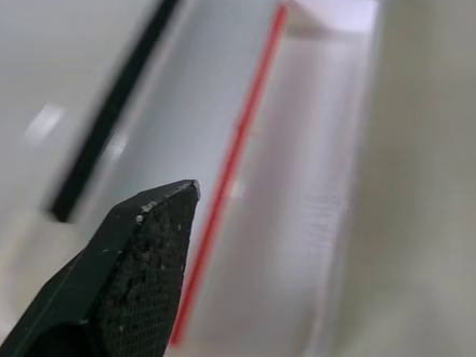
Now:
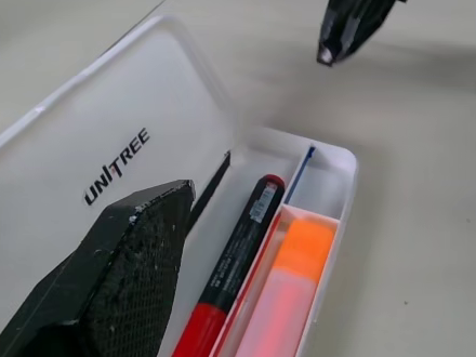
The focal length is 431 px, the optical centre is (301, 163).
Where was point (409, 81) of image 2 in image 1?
out of view
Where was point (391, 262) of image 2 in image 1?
[456, 61]
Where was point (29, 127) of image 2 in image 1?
out of view
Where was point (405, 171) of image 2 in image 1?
out of view
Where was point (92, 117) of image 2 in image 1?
out of view
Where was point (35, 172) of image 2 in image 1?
out of view
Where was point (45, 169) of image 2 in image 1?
out of view
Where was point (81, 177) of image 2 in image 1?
out of view
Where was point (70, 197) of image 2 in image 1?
out of view
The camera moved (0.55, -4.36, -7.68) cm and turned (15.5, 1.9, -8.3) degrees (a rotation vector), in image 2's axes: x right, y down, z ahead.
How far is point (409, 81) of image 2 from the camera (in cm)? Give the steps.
Match in image 1: out of view, so can't triangulate
Depth ≈ 39.1 cm
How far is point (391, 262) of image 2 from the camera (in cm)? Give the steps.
Match in image 1: (456, 61)
Lens distortion: small
Without the rotation = (456, 61) rotated by (-15.5, -1.9, 8.3) degrees = (442, 201)
Shift in y = 201 - 262 = -61 px
Pixels from centre = 201 - 163 = 38 px
Depth = (focal length · move down - pixels from centre · move ahead) / shift = (431 · (-4.36) - 38 · (-7.68)) / (-61) = (-1879.16 - (-291.84)) / (-61) = -1587.32 / (-61) = 26.0 cm
